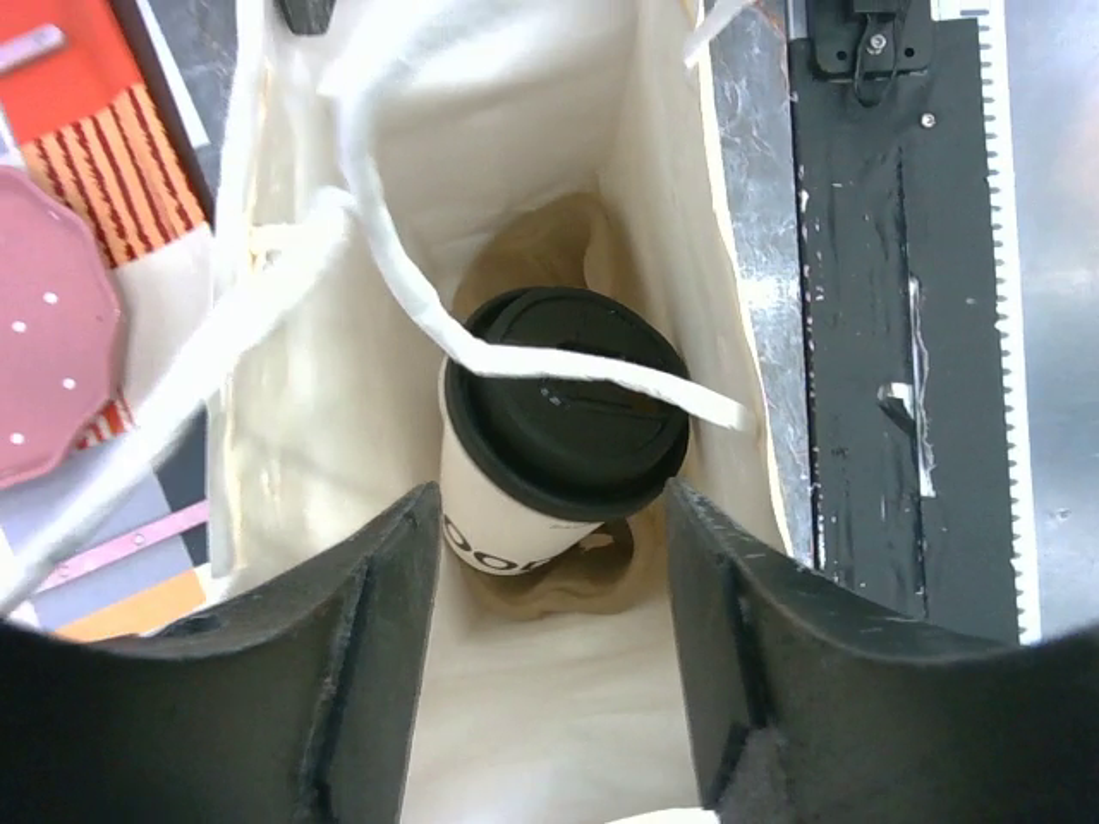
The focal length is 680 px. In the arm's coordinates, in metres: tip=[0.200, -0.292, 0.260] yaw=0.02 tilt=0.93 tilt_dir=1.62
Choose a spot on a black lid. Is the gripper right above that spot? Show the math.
Black lid: at (586, 450)
Spot straight below the gripper: (563, 484)
Offset right in the picture: about 0.007 m
Offset up in the picture: about 0.011 m
Picture right, in the arm's axes = (cos(yaw), sin(yaw)) = (cos(0.02), sin(0.02)) = (1.000, 0.020)
Picture up, in the arm's axes = (-sin(yaw), cos(yaw)) = (-0.020, 1.000)
Move = offset right * picture right + offset up * picture up = 0.007 * (1.000, 0.020) + 0.011 * (-0.020, 1.000) = (0.007, 0.011) m
Target = tip + move = (0.200, -0.292) + (0.007, 0.011) = (0.207, -0.281) m
Length of the move = sqrt(0.007^2 + 0.011^2) = 0.013 m
Lined up (within 0.02 m)? 0.013 < 0.02, so yes
